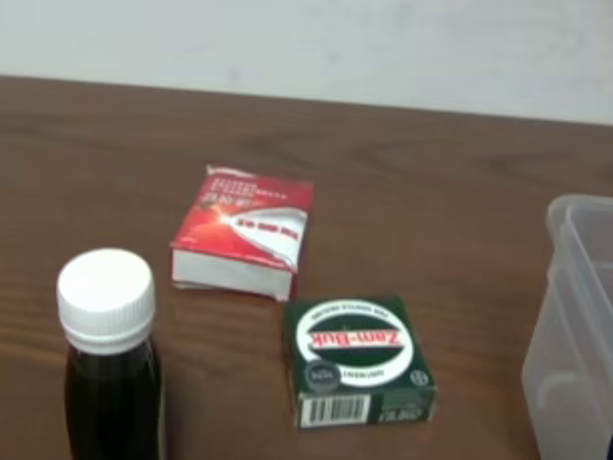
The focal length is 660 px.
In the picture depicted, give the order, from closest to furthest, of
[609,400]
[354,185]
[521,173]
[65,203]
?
[609,400] < [65,203] < [354,185] < [521,173]

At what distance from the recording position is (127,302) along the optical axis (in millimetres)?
197

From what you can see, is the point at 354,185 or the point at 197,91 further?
the point at 197,91

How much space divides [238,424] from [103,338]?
0.391 feet

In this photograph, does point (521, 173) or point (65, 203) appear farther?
point (521, 173)

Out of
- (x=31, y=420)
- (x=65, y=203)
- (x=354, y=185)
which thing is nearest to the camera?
(x=31, y=420)

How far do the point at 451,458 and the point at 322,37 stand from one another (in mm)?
398

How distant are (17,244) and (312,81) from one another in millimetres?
314

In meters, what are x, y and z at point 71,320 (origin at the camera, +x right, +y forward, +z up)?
(-0.071, 0.196, -0.027)

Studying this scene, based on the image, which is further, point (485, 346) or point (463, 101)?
point (463, 101)

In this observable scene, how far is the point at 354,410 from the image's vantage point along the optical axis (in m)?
0.30

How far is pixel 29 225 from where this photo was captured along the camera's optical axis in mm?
412

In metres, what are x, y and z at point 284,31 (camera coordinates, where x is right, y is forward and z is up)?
(-0.020, 0.578, 0.178)

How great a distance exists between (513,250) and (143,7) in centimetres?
37.6

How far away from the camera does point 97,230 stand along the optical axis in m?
0.41

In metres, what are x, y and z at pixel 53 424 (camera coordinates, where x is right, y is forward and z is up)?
(-0.113, 0.289, -0.086)

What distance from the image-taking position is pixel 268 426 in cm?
29.9

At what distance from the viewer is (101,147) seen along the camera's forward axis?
1.653 ft

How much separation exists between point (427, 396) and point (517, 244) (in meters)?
0.18

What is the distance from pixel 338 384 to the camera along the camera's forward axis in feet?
0.96

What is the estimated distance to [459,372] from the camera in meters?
0.34

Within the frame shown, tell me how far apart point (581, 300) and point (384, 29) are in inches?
15.11

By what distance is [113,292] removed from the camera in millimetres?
199
